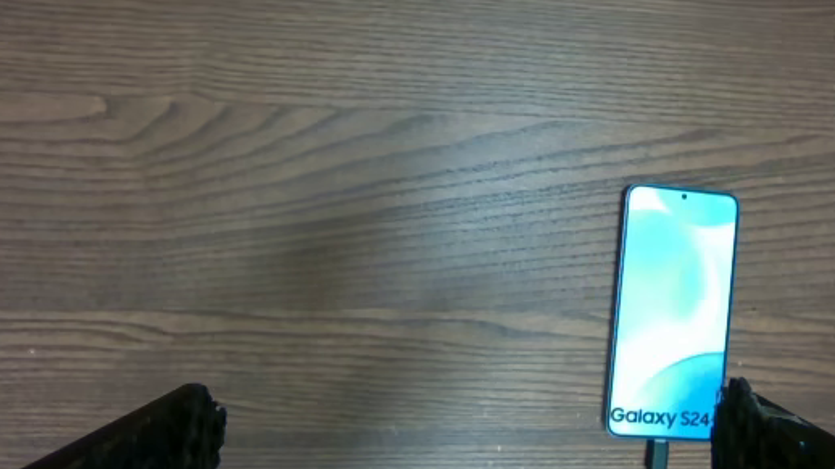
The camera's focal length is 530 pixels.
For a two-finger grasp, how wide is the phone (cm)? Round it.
8 cm
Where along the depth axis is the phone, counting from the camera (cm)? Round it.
33 cm
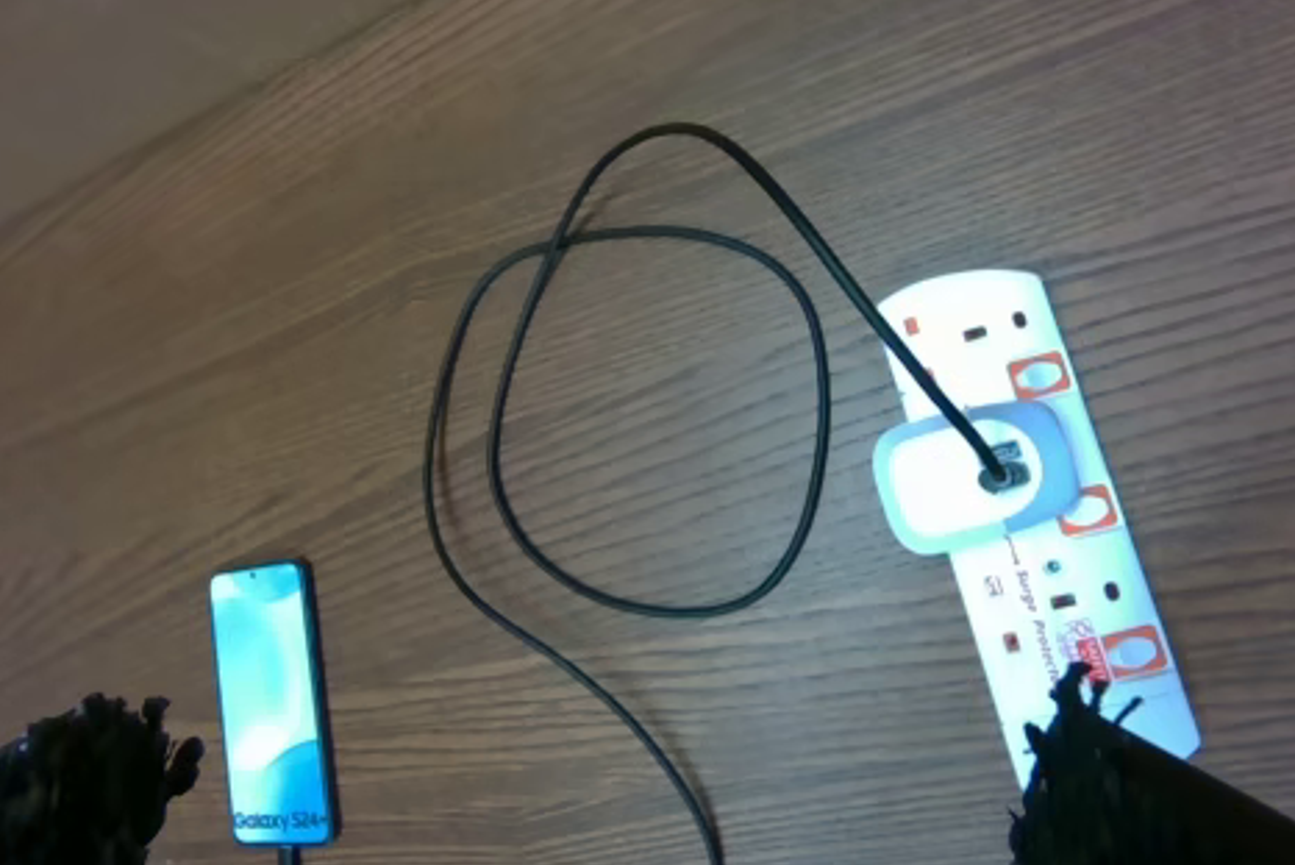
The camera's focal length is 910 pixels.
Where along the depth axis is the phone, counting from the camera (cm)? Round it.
53 cm
